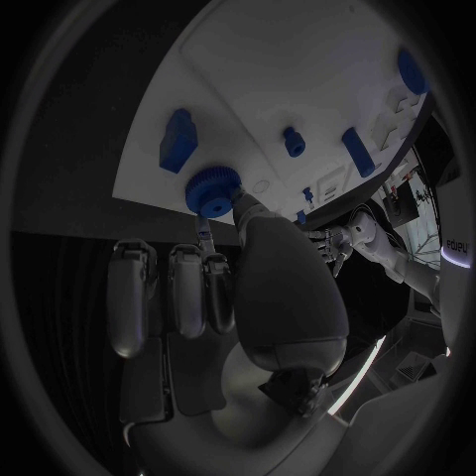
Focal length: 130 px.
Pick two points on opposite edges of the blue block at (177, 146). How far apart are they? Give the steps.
Real size ≈ 3.2 cm
Edges: (170, 170), (189, 112)
Apparent size = √((189 - 170)² + (170 - 112)²) = 61 px
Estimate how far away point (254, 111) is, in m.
0.064
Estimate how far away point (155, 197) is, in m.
0.121
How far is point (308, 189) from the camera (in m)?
0.200
